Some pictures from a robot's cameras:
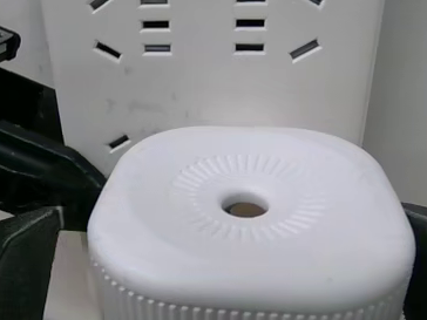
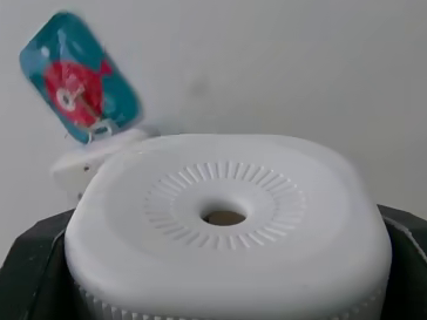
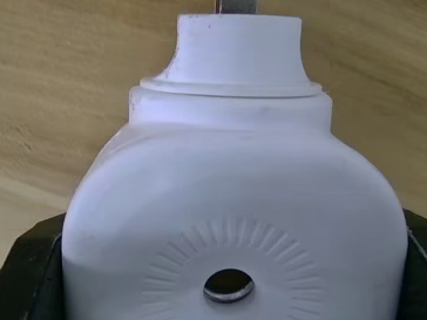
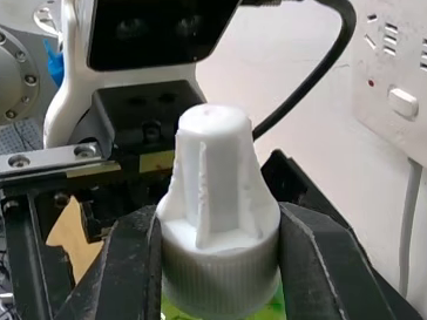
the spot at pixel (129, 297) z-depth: 66 millimeters
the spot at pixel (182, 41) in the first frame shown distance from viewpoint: 108 millimeters
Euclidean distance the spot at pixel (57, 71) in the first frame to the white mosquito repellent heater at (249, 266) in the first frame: 74 millimeters
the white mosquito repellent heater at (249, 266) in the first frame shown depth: 72 millimeters
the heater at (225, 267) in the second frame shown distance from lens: 68 millimeters
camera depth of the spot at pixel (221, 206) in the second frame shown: 90 millimeters
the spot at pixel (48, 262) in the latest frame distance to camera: 116 millimeters
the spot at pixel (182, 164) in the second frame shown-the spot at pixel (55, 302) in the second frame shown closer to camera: The spot at pixel (55, 302) in the second frame shown
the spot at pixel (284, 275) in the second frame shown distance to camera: 67 millimeters
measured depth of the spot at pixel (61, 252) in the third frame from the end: 74 millimeters
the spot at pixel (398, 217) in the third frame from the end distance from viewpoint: 83 millimeters
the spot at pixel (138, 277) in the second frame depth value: 66 millimeters
